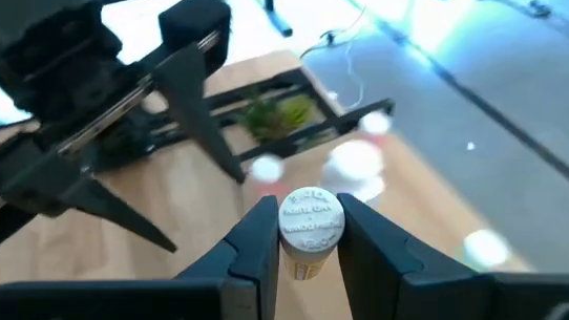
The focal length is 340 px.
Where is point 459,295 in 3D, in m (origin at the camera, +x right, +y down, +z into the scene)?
(0.023, 0.017, 0.045)

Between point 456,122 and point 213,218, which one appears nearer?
point 213,218

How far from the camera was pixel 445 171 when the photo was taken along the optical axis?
1.621 meters

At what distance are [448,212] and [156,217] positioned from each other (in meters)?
0.391

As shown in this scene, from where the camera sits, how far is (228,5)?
0.661 ft

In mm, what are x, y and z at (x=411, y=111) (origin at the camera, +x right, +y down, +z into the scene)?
(695, -267, 1881)

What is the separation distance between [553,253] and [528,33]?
173.7 centimetres

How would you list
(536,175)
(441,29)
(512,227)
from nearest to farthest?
(512,227), (536,175), (441,29)

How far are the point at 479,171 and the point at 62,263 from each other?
1687 millimetres

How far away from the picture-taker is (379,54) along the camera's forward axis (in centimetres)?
222.7

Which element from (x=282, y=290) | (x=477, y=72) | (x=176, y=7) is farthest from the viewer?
(x=477, y=72)

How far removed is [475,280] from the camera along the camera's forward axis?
4.2cm

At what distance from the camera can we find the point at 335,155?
0.280 meters

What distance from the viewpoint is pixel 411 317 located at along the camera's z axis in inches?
2.24

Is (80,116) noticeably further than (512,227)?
No

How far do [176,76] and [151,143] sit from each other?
418mm

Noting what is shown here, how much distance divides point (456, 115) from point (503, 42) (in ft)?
2.933

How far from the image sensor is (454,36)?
7.712 ft

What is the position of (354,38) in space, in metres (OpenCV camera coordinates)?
(0.482, -0.846, 2.343)

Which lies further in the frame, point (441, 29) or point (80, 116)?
point (441, 29)

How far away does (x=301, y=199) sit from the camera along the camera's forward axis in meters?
0.095

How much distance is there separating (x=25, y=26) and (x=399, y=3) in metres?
2.949

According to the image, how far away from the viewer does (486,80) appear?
204.9 centimetres
